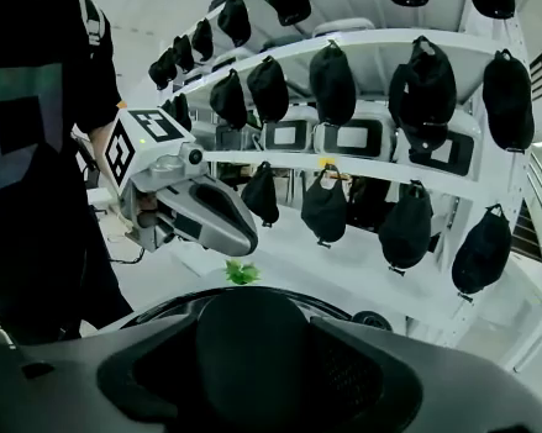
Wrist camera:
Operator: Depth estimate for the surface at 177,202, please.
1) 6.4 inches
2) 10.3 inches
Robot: 1
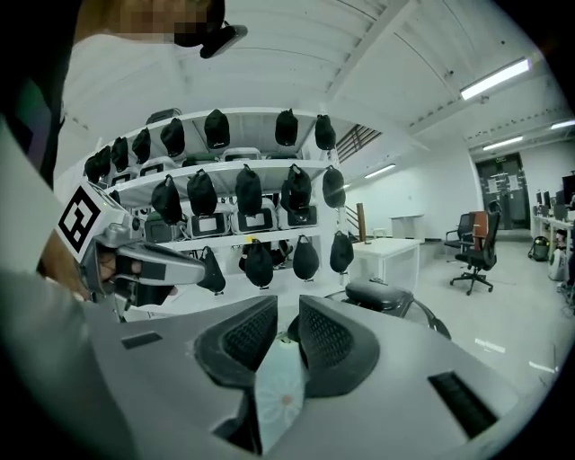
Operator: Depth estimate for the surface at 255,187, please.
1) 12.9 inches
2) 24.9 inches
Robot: 2
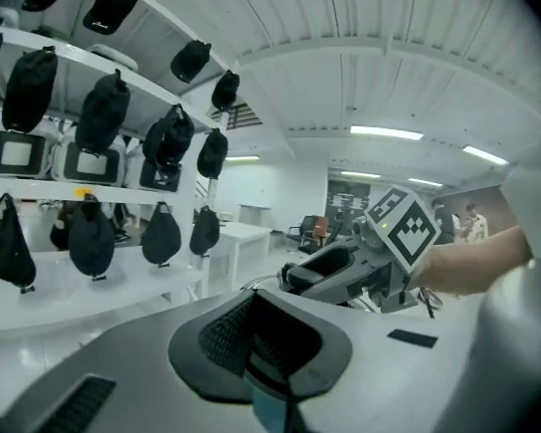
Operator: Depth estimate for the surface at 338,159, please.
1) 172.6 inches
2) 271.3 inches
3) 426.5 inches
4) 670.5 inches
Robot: 1
